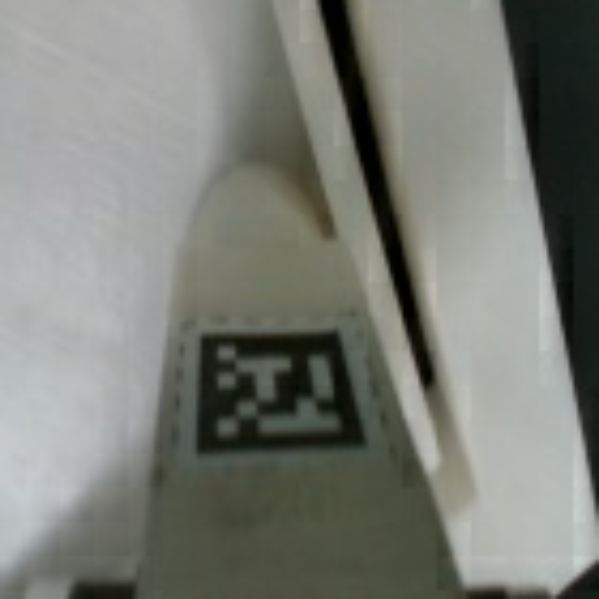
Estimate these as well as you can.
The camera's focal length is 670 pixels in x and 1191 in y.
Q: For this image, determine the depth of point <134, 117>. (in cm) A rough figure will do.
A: 13 cm
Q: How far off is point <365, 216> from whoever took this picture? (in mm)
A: 118 mm
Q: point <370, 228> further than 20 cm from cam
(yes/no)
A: no
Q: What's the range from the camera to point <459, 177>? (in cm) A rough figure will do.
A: 12 cm
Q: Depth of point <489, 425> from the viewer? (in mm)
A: 127 mm
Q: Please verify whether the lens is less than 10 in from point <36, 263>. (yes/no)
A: yes
